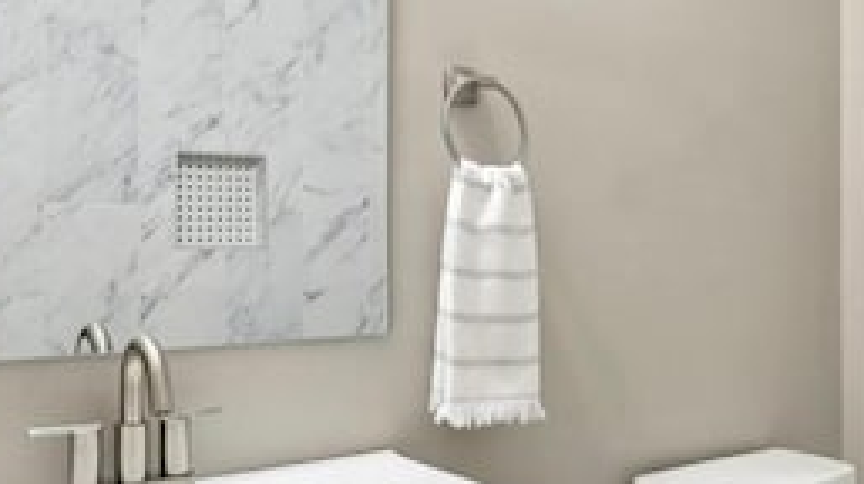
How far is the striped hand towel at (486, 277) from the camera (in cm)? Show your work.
Endpoints: (476, 160), (486, 428)
Real size: about 38.9 cm
Apparent size = sqrt((486 - 476)^2 + (428 - 160)^2) = 268 px
Focal length: about 970 px
Distance = focal length * real size / apparent size = 970 * 38.9 / 268 = 140.8 cm
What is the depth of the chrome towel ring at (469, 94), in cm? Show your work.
Endpoints: (452, 64), (452, 163)
Real size: about 15.2 cm
Apparent size = 163 - 64 = 99 px
Distance = focal length * real size / apparent size = 970 * 15.2 / 99 = 148.9 cm
